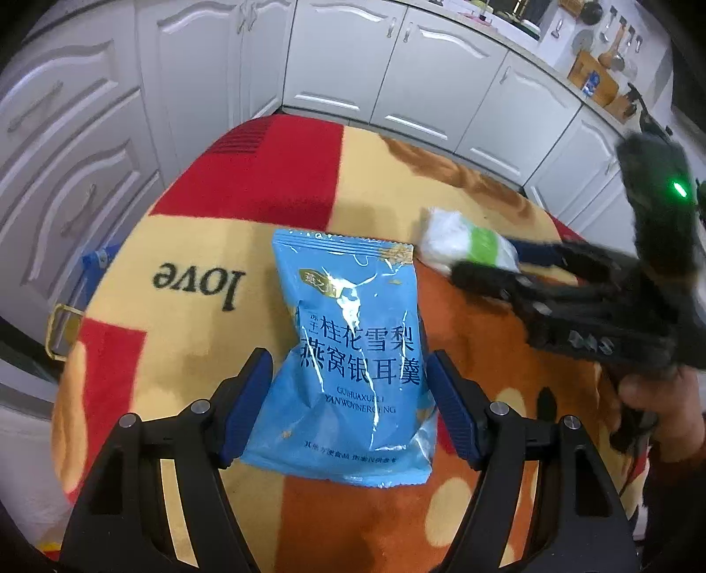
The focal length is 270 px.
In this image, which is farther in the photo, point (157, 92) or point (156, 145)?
point (156, 145)

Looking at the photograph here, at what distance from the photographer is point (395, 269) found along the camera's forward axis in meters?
0.133

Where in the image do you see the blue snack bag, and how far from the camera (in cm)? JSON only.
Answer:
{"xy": [353, 352], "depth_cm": 10.8}

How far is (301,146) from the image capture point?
21.2cm

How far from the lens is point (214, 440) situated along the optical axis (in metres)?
0.061

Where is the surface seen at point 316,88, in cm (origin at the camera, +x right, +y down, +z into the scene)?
(-15.6, -95.2, 103.5)

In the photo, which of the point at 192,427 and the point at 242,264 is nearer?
the point at 192,427

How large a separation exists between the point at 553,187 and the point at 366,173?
1.325 metres

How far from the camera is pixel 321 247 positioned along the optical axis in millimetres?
130

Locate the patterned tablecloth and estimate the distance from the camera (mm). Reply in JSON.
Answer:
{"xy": [185, 334], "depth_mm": 120}

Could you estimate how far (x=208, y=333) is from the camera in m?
0.124

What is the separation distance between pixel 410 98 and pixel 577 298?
127.9cm

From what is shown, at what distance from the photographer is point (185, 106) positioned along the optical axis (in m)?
0.462

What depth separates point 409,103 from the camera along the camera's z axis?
103.5 cm

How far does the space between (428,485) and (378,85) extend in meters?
1.352

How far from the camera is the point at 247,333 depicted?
129mm

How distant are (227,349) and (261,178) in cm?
12.8

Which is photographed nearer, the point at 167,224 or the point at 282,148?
the point at 167,224

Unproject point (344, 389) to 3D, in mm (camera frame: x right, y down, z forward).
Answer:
(-2, 39, 101)
